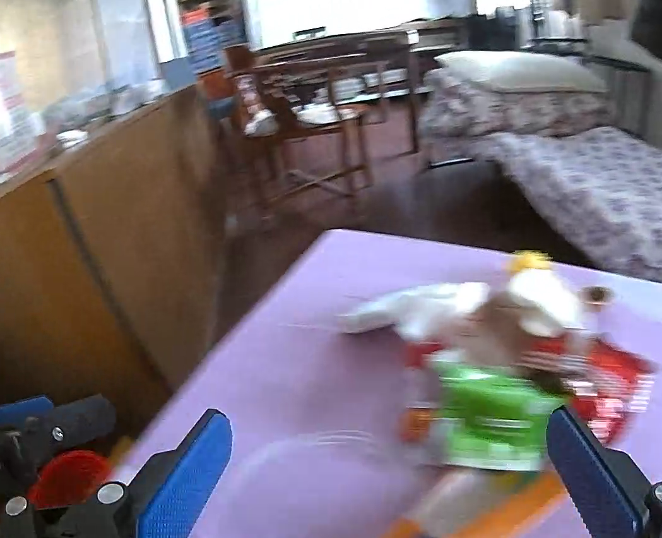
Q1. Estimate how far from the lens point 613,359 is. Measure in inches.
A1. 6.6 in

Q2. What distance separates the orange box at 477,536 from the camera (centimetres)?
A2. 14.6 cm

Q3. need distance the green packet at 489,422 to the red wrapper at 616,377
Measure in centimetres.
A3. 7.8 cm

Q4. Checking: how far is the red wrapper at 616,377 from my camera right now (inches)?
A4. 6.5 in

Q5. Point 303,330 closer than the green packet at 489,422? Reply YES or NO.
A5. NO

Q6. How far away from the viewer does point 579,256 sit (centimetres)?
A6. 113.5 cm

